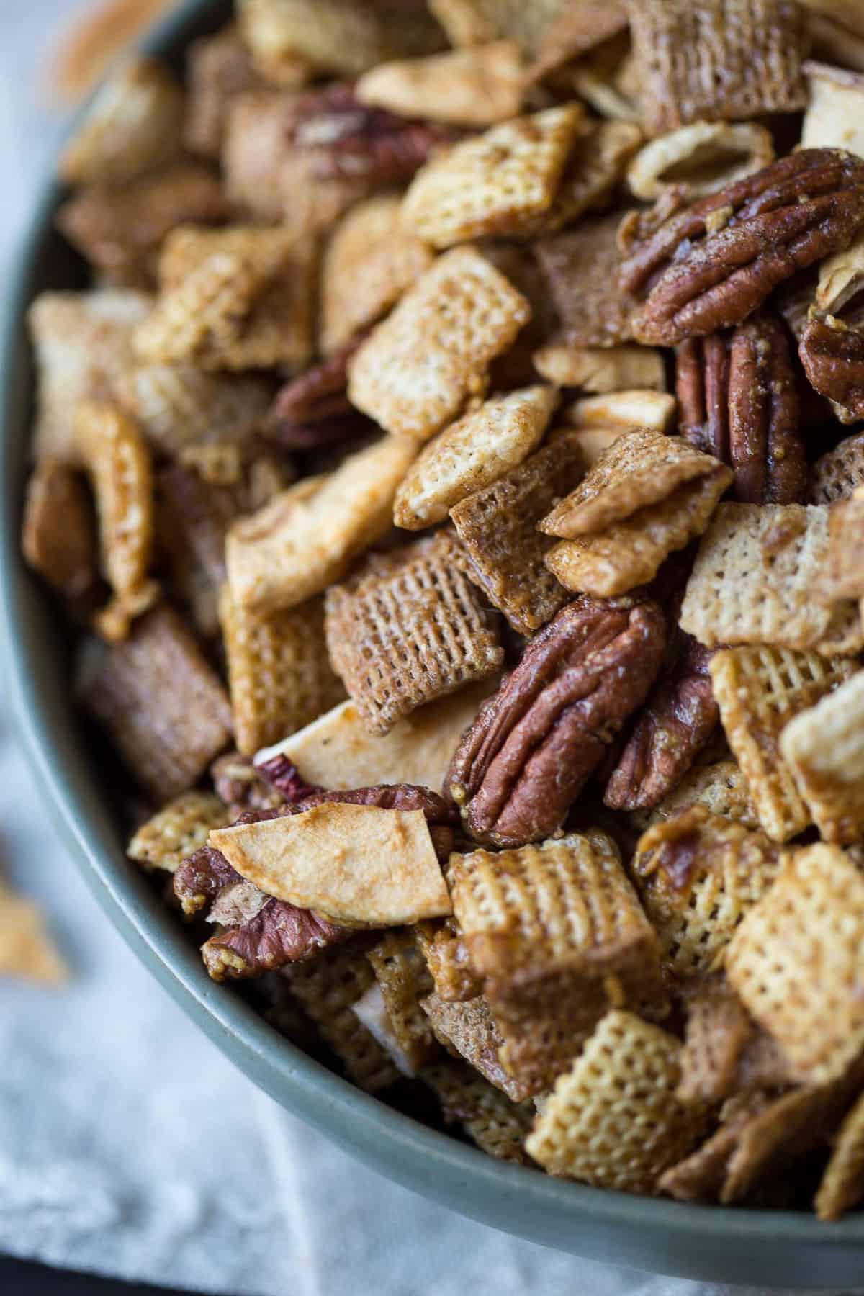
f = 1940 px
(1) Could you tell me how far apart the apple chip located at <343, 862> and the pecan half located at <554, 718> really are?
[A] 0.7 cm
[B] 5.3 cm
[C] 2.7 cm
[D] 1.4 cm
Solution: C
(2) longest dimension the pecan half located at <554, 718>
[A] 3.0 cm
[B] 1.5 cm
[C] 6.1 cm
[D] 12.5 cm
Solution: A
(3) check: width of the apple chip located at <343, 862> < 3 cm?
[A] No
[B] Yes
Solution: B
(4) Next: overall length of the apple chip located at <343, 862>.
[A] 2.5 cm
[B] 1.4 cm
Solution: A
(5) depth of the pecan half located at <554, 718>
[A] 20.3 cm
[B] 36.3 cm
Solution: A
